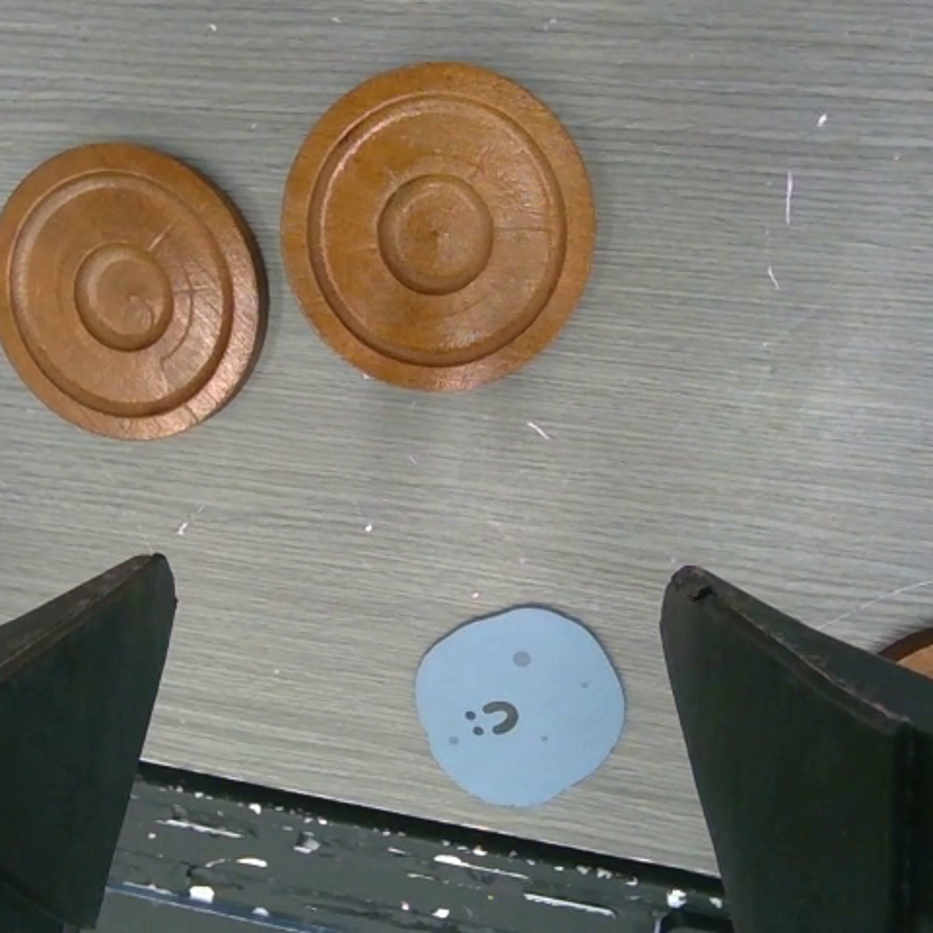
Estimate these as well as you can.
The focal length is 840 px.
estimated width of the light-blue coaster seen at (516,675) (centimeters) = 8.5
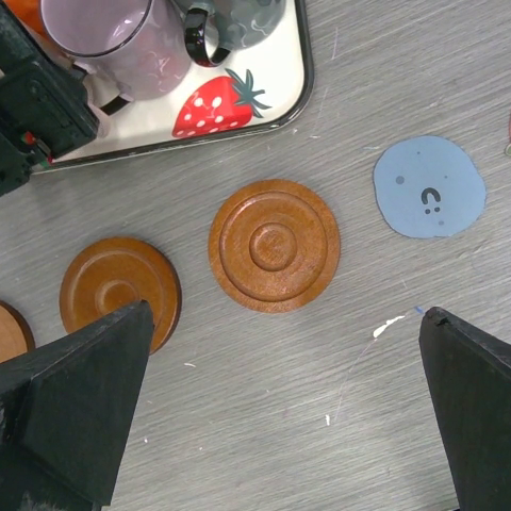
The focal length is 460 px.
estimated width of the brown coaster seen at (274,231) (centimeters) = 10.8
